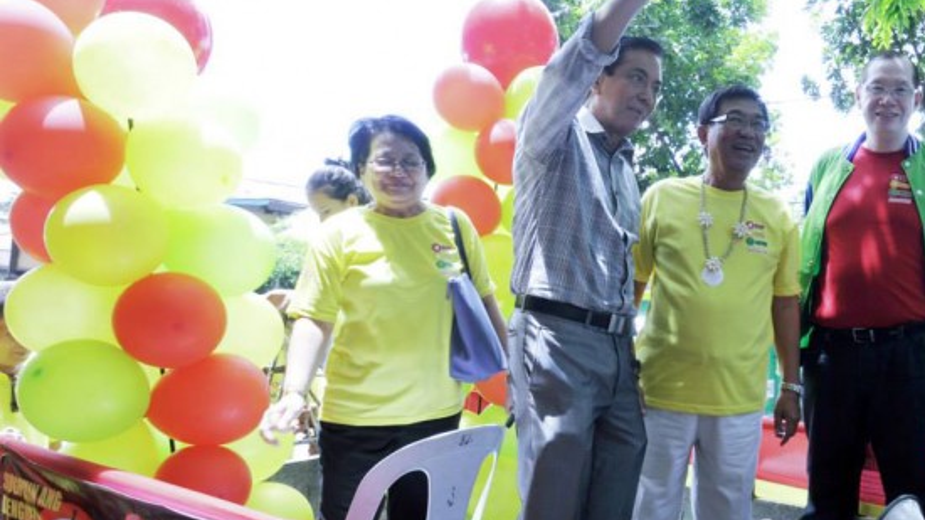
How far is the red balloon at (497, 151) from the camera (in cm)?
385.4
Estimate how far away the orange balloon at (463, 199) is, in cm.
384.6
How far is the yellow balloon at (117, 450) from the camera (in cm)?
293.6
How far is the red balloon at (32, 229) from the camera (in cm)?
304.8
